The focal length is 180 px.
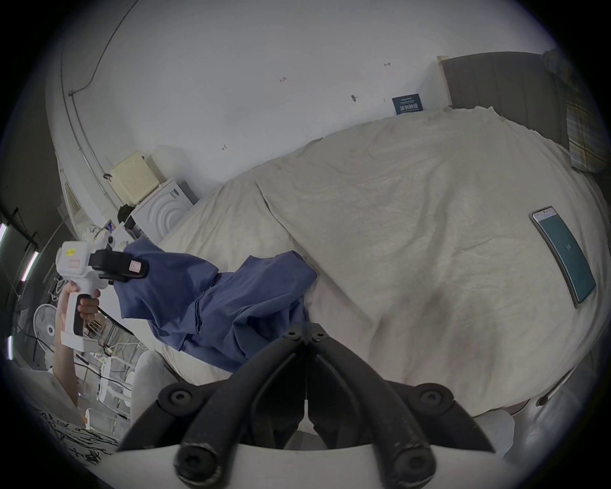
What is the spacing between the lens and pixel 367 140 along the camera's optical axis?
22.24 inches

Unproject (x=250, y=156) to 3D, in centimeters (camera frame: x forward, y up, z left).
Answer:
(120.0, 65.4, 40.2)

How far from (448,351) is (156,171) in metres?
2.343

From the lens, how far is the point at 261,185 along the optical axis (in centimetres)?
66.2

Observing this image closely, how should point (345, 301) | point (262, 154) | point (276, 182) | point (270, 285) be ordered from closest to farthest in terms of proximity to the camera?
1. point (345, 301)
2. point (270, 285)
3. point (276, 182)
4. point (262, 154)

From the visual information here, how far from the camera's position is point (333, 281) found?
0.231 meters

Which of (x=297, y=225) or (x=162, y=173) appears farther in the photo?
(x=162, y=173)

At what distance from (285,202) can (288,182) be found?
0.135 meters

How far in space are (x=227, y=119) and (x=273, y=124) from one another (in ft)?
1.174

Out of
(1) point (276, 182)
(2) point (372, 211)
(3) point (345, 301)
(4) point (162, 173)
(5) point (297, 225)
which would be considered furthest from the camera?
(4) point (162, 173)

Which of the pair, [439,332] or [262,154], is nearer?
[439,332]

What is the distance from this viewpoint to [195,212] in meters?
1.015

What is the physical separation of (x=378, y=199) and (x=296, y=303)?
22.8 cm

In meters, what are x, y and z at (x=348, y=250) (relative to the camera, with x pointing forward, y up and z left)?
(0.257, -0.008, -0.063)

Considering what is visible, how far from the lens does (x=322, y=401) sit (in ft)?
0.212

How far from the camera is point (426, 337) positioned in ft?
0.441

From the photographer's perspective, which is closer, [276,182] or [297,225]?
[297,225]

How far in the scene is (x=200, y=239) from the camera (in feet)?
1.859

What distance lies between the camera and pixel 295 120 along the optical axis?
969 mm

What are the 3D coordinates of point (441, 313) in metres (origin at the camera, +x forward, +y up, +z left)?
(0.141, -0.070, -0.138)

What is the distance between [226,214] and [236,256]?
0.302m

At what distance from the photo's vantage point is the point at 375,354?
149mm

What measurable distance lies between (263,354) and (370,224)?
251 mm
